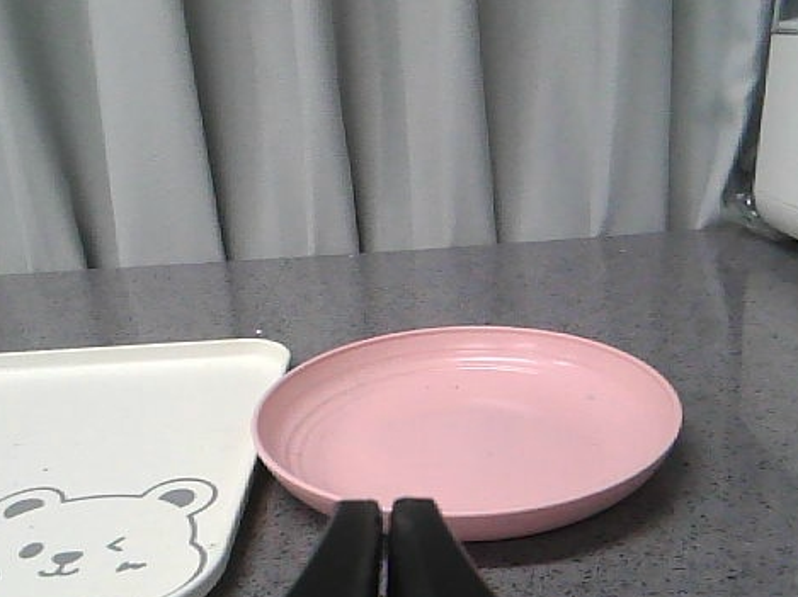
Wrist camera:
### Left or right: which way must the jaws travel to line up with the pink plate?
right

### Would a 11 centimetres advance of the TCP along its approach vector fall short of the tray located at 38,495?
yes

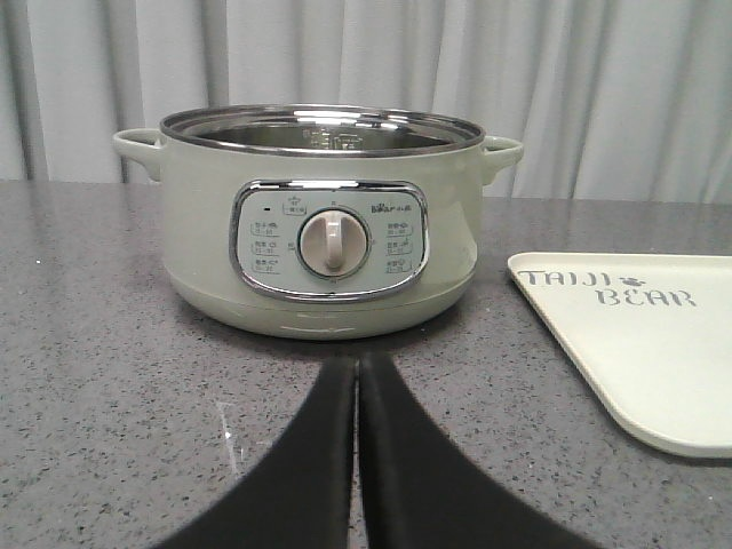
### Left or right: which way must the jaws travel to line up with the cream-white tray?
right

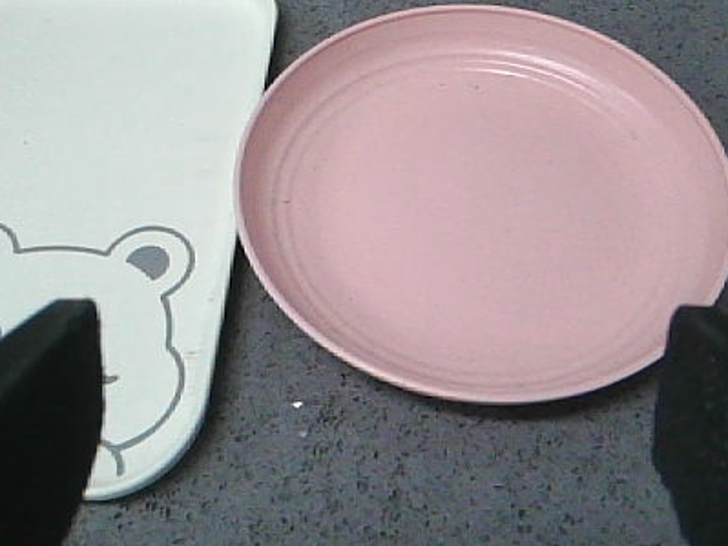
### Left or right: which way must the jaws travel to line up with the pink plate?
right

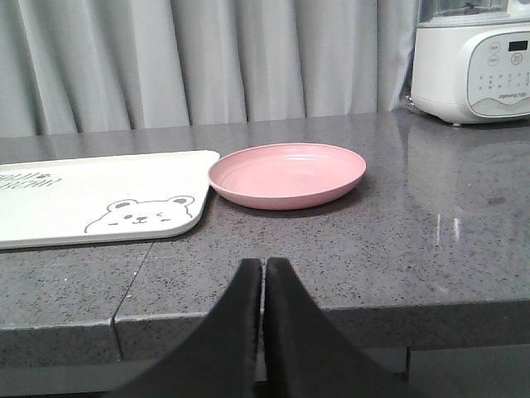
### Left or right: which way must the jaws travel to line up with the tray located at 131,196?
left

